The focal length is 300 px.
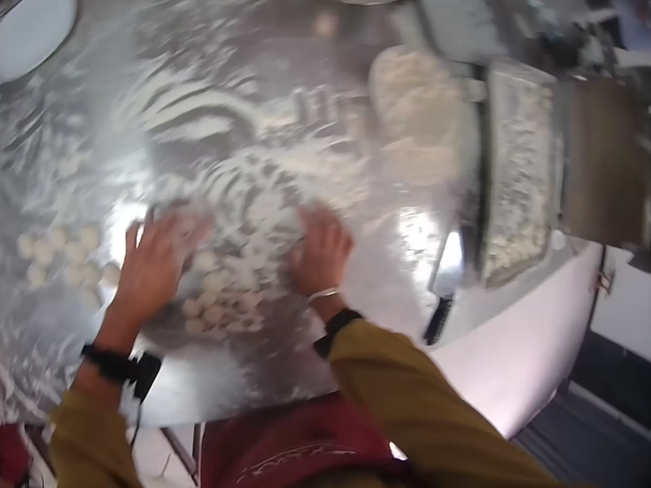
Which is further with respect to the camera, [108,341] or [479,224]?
[479,224]

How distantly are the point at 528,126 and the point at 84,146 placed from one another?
2.999ft

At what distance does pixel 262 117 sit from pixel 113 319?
1.136 feet

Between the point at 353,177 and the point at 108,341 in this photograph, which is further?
the point at 353,177

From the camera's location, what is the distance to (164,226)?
12.64 inches

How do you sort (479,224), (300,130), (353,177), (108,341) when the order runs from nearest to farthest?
(108,341)
(300,130)
(353,177)
(479,224)

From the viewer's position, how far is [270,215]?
0.435 meters

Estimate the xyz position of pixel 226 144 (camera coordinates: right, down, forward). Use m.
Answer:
(-0.138, -0.143, 0.391)

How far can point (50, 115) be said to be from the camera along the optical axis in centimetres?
27.7

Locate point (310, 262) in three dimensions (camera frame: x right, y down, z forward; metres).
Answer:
(-0.021, 0.027, 0.437)

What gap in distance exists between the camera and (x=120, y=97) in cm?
31.9

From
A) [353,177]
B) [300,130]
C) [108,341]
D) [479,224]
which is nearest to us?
[108,341]

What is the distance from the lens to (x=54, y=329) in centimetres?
34.6

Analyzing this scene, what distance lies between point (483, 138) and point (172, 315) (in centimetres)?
69.3

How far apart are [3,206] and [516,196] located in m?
1.075

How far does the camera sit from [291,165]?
43.0 centimetres

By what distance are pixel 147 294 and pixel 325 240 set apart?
0.258 metres

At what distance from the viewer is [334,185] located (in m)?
0.458

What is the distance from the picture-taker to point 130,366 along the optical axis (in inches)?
11.47

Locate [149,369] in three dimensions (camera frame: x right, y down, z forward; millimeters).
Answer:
(-216, 167, 308)

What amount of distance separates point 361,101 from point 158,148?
328 mm

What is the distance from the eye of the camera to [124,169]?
348mm
